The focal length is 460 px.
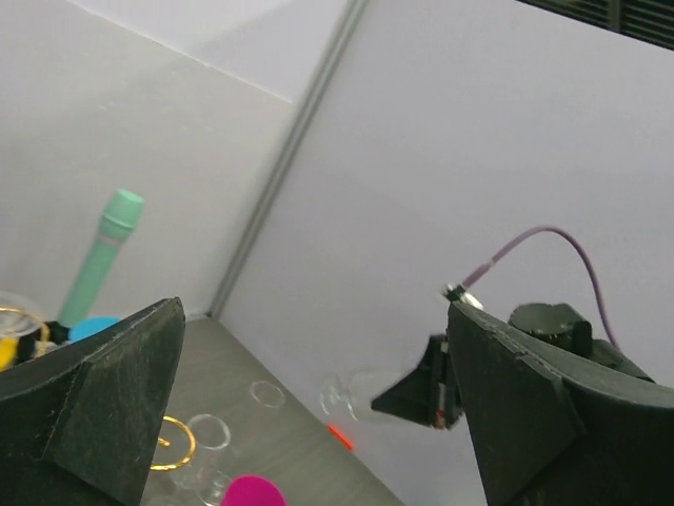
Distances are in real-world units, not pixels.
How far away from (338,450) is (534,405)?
0.952 m

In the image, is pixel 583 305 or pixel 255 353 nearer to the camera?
pixel 583 305

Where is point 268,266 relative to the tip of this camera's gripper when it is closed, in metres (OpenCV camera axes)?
(-0.164, 0.014, 0.977)

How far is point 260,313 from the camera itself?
1142mm

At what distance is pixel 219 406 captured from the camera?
905mm

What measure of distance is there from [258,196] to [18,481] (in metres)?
1.059

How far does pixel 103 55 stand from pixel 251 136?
35.9 centimetres

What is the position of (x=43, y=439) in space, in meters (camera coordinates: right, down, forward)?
(-0.049, 0.031, 0.073)

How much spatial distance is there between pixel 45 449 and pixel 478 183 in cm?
87.0

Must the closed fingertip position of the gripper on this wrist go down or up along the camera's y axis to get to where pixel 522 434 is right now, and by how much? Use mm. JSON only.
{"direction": "down", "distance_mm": 19}

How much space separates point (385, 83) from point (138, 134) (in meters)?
0.506

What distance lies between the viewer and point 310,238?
3.486ft

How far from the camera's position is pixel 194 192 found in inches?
36.82

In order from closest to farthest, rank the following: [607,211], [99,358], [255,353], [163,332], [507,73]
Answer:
[99,358] → [163,332] → [607,211] → [507,73] → [255,353]

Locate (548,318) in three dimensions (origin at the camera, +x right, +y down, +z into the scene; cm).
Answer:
(20.1, 6.3, 43.8)

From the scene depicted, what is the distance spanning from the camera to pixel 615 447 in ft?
0.218

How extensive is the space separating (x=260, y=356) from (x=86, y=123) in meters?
0.656

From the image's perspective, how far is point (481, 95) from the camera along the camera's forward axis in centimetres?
86.2

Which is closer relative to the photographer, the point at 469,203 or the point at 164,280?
the point at 469,203

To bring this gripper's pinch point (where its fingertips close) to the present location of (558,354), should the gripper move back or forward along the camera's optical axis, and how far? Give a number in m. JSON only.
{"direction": "back", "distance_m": 0.049}

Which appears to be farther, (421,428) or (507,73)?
(421,428)

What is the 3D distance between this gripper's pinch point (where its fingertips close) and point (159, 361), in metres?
0.049

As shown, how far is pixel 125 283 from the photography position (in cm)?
92.3

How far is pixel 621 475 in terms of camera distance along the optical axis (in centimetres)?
6.5

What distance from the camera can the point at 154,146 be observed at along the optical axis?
80.3 cm

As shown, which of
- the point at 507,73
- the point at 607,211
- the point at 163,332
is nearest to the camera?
the point at 163,332

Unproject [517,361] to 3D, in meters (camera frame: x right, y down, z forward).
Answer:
(0.038, 0.023, 0.098)
